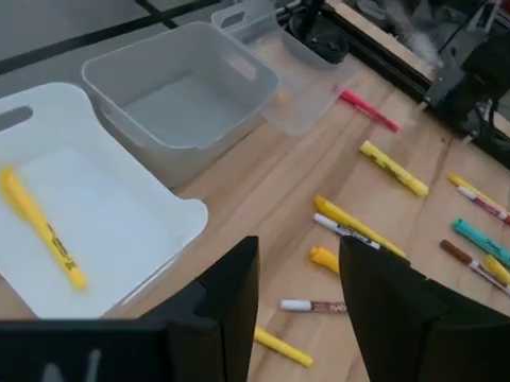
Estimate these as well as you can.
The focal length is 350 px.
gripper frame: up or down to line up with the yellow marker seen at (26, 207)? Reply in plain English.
For pointing at the yellow marker seen at (26, 207), the required vertical shift in gripper coordinates is down.
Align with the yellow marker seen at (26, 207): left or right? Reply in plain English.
Compared with the jaws, the yellow marker seen at (26, 207) is off to the left.
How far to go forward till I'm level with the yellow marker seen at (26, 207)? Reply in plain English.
In the pointing direction, the distance still to close between the jaws and the yellow marker seen at (26, 207) is 7.3 inches.
